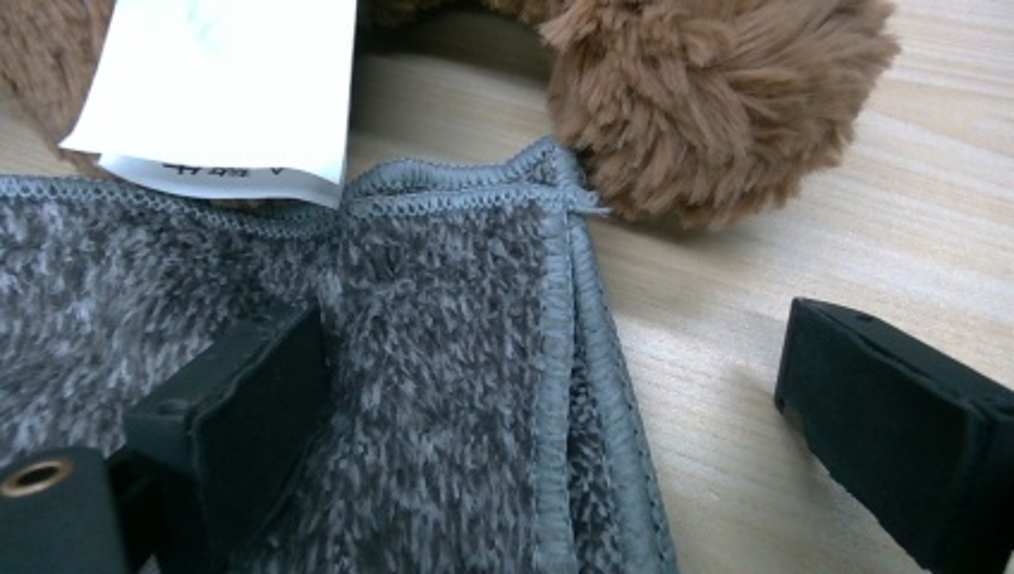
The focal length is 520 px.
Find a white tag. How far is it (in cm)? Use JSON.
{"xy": [216, 101], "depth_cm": 8.8}
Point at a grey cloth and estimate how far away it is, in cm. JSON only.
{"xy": [477, 472], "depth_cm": 8.0}
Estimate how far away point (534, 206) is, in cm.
9.8
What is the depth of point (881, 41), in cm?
8.7
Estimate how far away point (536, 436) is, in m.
0.081
